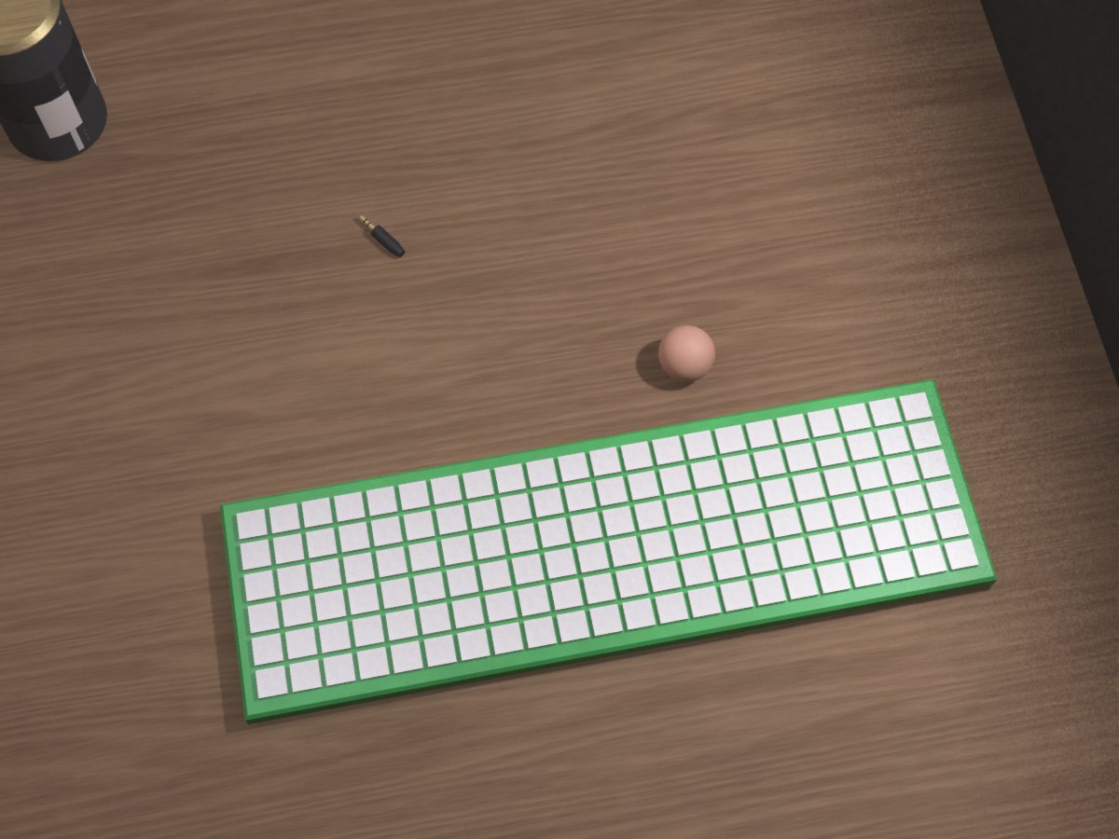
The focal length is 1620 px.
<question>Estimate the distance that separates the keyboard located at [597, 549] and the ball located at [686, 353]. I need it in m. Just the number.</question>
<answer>0.131</answer>
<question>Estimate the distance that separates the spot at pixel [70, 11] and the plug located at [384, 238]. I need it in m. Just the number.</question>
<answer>0.288</answer>
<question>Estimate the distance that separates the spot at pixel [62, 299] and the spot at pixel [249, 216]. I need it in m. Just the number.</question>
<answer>0.128</answer>
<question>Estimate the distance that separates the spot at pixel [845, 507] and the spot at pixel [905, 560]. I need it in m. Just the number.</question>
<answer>0.046</answer>
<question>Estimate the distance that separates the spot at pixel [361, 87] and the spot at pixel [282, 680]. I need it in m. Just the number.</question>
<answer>0.410</answer>
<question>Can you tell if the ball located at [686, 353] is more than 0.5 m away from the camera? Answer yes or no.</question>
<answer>Yes</answer>
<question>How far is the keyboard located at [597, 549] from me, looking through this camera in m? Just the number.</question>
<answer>0.934</answer>
